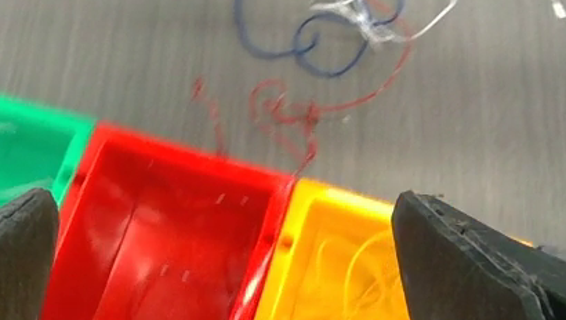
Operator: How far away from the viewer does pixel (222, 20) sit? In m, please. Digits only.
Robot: 0.440
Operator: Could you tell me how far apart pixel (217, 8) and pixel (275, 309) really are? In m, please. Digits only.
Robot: 0.241
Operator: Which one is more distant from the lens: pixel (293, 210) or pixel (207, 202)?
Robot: pixel (207, 202)
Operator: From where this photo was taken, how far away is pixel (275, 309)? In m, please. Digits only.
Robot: 0.299
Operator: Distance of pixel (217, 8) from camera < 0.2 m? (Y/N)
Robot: N
